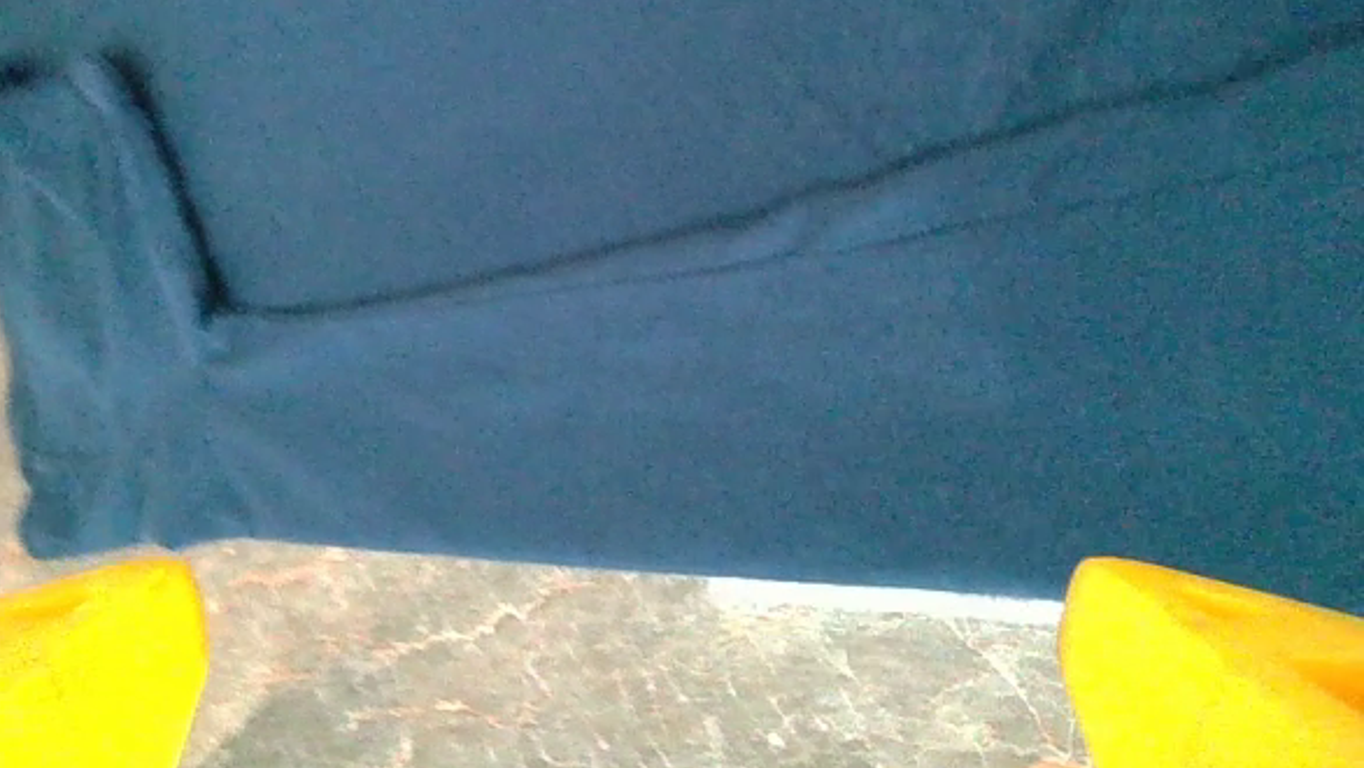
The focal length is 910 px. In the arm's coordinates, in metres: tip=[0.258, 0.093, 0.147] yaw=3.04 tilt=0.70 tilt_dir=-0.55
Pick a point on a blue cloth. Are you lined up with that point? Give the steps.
Blue cloth: at (776, 140)
Spot straight below the gripper: (993, 342)
Gap right in the picture ≈ -0.053 m
Gap up in the picture ≈ 0.042 m
Picture right, in the arm's axes = (cos(yaw), sin(yaw)) = (cos(3.04), sin(3.04)) = (-0.995, 0.101)
Picture up, in the arm's axes = (-sin(yaw), cos(yaw)) = (-0.101, -0.995)
Move = gap right × picture right + gap up × picture up = -0.053 × (-0.995, 0.101) + 0.042 × (-0.101, -0.995) = (0.048, -0.047) m
Target = tip + move = (0.258, 0.093) + (0.048, -0.047) = (0.306, 0.046) m
Distance to move = √(0.048² + (-0.047)²) = 0.067 m
Lined up (within 0.02 m)? 0.067 ≥ 0.02, so no
